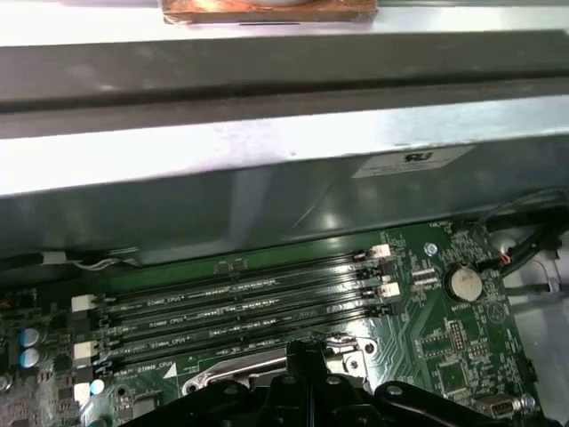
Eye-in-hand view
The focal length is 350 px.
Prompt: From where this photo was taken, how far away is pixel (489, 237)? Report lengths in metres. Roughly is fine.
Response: 0.22 metres

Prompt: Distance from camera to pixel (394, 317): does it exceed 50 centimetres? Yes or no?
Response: no

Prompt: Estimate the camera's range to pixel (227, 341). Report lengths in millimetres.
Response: 180 millimetres

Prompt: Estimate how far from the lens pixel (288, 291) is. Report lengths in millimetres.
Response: 191 millimetres

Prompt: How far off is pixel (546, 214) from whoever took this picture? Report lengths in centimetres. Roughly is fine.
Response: 25 centimetres

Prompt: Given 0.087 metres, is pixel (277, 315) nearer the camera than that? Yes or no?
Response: no

